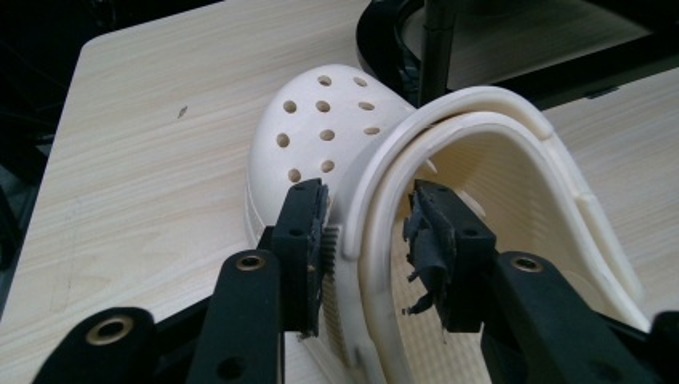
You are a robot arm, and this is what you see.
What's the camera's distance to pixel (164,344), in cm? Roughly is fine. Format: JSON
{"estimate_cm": 6}

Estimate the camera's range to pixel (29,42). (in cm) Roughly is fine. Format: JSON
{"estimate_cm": 110}

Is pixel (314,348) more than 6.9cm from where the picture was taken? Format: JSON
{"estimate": true}

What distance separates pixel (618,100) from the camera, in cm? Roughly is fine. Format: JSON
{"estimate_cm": 24}

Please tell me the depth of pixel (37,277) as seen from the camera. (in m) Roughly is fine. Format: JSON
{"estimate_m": 0.20}

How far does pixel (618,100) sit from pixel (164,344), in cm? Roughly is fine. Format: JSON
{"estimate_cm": 30}

